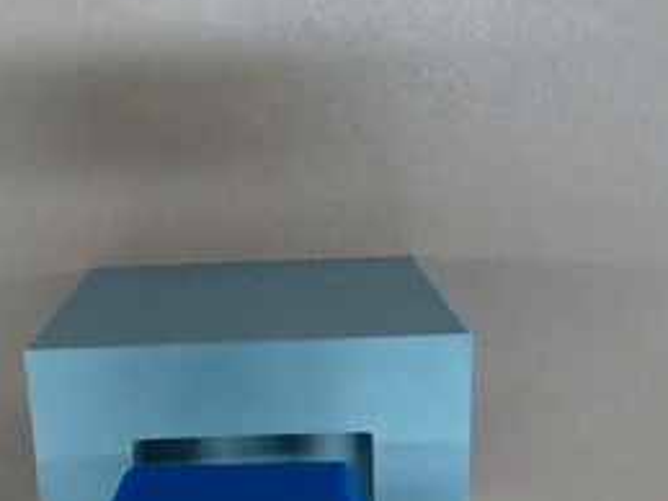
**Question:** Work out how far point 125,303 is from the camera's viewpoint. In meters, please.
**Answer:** 0.23 meters

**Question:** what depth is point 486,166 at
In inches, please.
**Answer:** 11 inches

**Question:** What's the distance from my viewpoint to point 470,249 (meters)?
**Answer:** 0.28 meters

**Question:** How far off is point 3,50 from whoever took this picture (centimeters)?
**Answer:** 26 centimeters

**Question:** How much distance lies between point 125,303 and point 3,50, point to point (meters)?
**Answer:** 0.08 meters

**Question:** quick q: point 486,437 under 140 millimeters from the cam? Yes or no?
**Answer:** No

